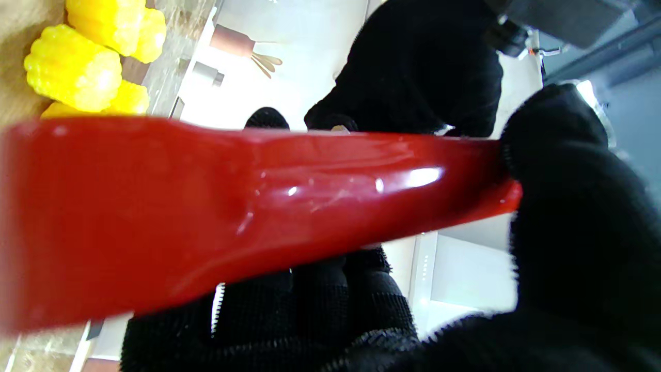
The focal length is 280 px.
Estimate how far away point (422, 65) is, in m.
0.166
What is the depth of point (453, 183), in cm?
8.3
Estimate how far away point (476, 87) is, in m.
0.159
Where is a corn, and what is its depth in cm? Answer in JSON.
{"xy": [72, 66], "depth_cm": 17.1}
